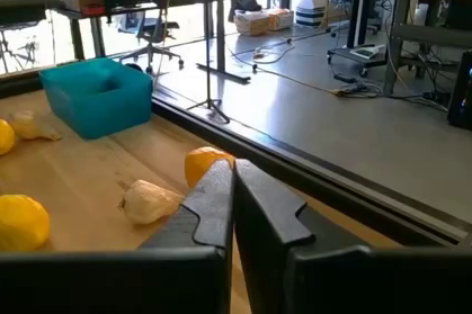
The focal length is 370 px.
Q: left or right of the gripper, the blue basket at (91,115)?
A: left
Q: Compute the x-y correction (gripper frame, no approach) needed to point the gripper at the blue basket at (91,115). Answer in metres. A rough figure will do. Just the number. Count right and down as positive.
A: [-0.16, 0.12]
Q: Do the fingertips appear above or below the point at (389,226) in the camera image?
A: Above
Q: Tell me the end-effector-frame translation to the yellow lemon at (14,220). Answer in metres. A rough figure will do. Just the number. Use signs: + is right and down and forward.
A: [-0.17, 0.13, 0.15]
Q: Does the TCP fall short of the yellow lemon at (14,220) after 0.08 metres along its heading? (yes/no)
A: Yes
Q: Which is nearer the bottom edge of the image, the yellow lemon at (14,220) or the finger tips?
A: The yellow lemon at (14,220)
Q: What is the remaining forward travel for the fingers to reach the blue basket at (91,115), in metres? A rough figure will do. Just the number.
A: 0.36
